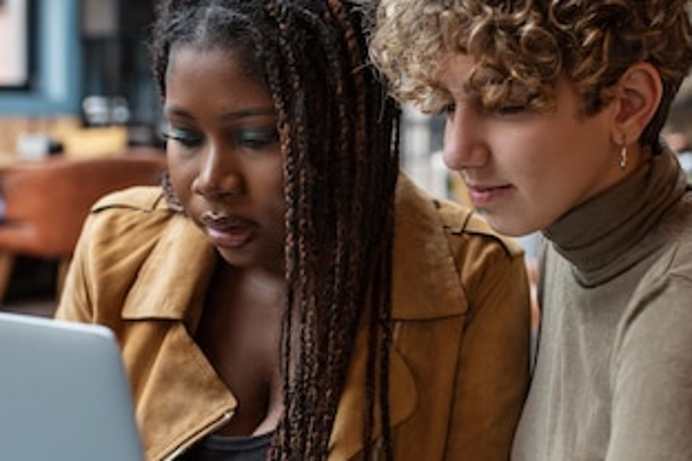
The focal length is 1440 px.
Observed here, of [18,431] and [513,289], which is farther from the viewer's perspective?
[513,289]

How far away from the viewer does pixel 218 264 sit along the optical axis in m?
1.54

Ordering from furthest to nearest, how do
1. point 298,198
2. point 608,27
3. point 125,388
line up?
point 298,198 > point 608,27 > point 125,388

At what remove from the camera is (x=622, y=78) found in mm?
1027

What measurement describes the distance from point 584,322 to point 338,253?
0.35 meters

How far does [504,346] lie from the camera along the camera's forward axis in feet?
4.38

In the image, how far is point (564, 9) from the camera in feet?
3.29

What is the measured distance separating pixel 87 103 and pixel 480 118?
9.09 m

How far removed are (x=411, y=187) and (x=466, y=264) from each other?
13 centimetres

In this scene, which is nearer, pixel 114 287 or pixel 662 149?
pixel 662 149

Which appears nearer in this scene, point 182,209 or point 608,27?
point 608,27

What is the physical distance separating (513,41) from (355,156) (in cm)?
40

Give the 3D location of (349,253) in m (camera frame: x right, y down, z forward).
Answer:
(0.00, 0.02, 1.37)

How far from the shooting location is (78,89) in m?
10.2

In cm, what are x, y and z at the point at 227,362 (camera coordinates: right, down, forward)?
(-12, 14, 149)

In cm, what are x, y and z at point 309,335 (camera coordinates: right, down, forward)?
(-3, 10, 135)

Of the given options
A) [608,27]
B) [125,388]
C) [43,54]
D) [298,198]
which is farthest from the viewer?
[43,54]

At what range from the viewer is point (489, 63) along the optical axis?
3.31 ft

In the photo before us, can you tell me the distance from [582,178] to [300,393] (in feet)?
1.37

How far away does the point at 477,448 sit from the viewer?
1.30m

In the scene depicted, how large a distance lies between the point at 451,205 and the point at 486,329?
0.17 m

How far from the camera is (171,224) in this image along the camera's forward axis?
60.9 inches

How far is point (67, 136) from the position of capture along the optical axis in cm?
914
